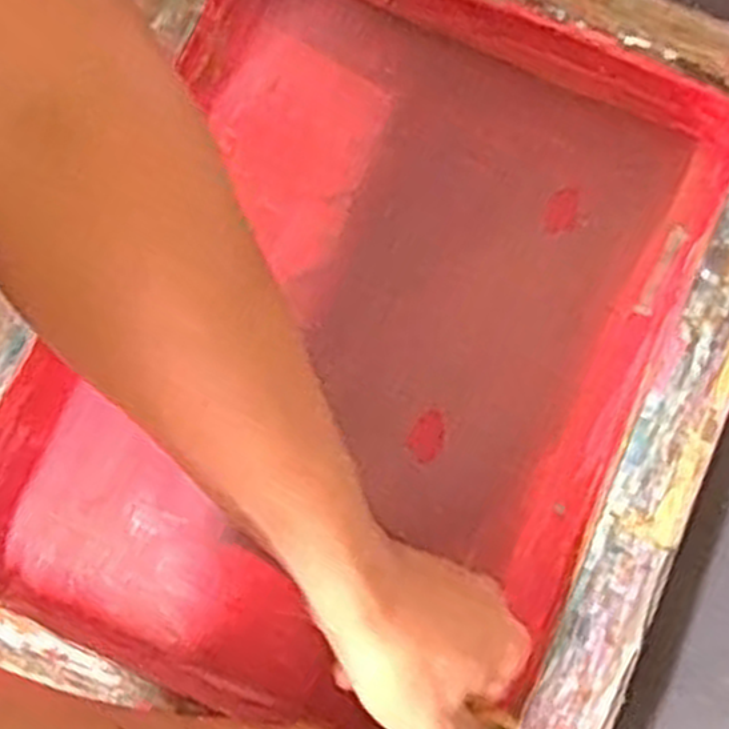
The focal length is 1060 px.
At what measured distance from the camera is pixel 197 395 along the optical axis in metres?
0.388

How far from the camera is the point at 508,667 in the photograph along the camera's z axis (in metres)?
0.487

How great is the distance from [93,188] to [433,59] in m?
0.305

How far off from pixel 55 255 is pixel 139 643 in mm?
262

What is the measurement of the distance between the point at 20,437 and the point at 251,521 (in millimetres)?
179

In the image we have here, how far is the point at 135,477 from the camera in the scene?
0.552m

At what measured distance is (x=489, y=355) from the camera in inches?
22.77

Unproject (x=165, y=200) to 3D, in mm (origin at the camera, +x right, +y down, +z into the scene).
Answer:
(-67, -55, 349)

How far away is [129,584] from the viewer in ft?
1.789

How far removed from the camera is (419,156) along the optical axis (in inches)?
23.32

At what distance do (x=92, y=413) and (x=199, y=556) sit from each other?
93 mm

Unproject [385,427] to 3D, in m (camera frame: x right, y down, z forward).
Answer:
(0.010, 0.033, 0.574)

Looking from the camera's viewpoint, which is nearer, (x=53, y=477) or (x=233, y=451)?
(x=233, y=451)

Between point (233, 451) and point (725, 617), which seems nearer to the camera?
point (233, 451)

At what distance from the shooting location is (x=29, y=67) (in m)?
0.306

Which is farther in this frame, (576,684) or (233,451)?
(576,684)

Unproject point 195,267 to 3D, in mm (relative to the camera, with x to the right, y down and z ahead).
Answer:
(-59, -34, 362)

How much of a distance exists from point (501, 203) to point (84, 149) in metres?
0.307

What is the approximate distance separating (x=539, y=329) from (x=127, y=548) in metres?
0.246

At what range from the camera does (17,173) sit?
32.8 centimetres

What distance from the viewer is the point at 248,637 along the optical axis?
543mm
